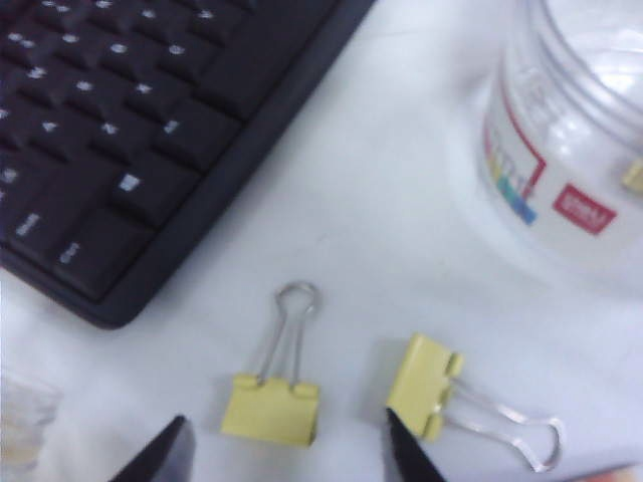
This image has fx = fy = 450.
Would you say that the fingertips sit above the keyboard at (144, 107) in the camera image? No.
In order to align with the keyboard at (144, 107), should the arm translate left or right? To center on the keyboard at (144, 107), the arm must translate left.
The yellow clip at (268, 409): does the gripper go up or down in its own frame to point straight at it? In the gripper's own frame, pointing straight at the yellow clip at (268, 409) requires the gripper to move down.
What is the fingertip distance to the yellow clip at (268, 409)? Measured from the fingertips, the yellow clip at (268, 409) is 3.6 centimeters away.
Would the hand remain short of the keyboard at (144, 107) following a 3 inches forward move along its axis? yes
